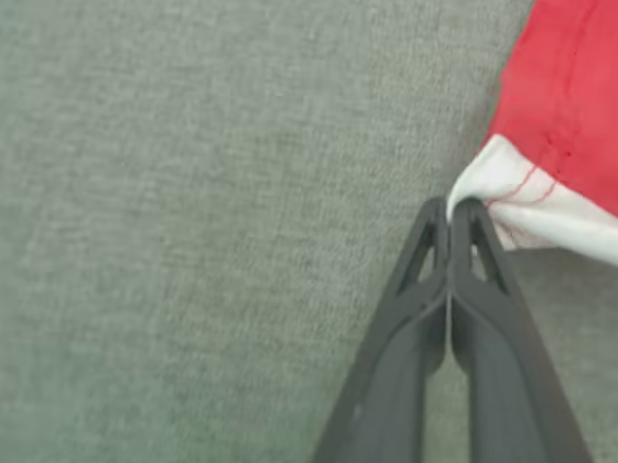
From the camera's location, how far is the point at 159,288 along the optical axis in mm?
126

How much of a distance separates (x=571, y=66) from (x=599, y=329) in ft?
0.25

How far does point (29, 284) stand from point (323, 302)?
0.200ft

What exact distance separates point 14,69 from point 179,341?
82 millimetres

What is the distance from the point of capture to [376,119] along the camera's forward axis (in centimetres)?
14.0

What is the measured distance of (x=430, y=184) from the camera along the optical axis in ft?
0.43

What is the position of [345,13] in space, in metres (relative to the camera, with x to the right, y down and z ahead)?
(0.011, -0.065, 0.155)

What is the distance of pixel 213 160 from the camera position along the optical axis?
13.7 cm

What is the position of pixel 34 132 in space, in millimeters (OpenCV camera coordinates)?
(-63, -24, 141)

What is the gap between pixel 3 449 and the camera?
11.6 centimetres

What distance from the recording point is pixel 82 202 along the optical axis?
0.439 feet

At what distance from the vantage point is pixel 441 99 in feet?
0.47

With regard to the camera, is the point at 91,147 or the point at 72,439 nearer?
the point at 72,439

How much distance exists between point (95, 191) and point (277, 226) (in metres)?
0.04

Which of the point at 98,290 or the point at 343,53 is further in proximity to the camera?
the point at 343,53

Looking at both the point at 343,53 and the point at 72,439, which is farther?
the point at 343,53

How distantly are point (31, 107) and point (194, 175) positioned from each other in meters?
0.04

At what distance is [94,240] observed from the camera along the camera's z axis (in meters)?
0.13

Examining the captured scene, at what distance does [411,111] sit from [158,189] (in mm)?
65

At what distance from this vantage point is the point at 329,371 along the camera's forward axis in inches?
4.64

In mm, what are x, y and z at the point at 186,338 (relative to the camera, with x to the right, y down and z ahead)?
(-24, 22, 122)
